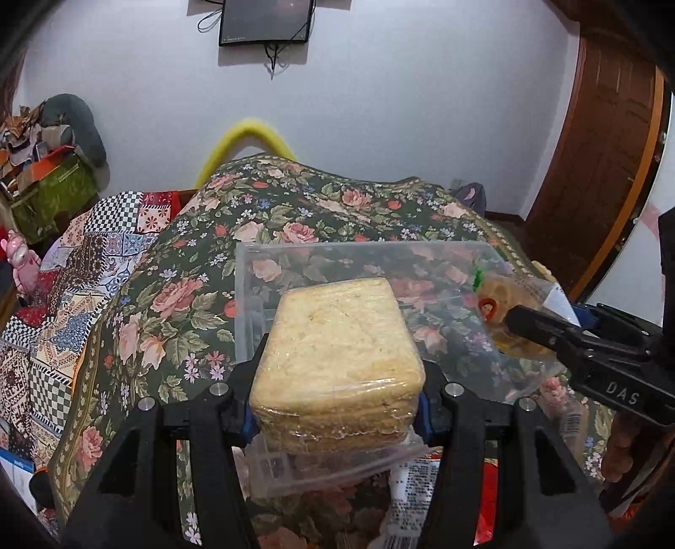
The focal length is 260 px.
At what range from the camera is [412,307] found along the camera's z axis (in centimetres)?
26.5

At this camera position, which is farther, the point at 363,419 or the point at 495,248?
the point at 495,248

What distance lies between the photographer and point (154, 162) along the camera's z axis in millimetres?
1032

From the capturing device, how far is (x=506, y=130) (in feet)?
4.20

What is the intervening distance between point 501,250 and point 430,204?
18.3cm

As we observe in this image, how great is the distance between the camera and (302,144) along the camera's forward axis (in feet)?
3.96

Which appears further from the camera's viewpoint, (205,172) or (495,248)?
(205,172)

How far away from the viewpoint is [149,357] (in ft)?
0.58

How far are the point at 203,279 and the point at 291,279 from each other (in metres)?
0.12

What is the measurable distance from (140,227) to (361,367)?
31.20 inches

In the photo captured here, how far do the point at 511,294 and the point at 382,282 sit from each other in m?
0.09

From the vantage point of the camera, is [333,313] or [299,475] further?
[299,475]

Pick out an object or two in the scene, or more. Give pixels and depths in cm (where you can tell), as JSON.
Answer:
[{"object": "clear plastic box", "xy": [252, 262]}, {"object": "pink toy", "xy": [21, 262]}, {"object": "floral bedspread", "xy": [177, 295], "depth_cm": 23.2}, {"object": "patchwork quilt", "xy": [50, 312]}]

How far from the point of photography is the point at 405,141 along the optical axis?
129.0 cm

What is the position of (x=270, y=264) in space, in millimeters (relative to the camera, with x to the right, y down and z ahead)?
(-50, -7, 187)

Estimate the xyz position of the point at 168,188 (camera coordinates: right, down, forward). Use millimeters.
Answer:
(-939, -463, 1152)

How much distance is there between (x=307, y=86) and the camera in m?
0.99

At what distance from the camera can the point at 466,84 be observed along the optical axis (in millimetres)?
1053
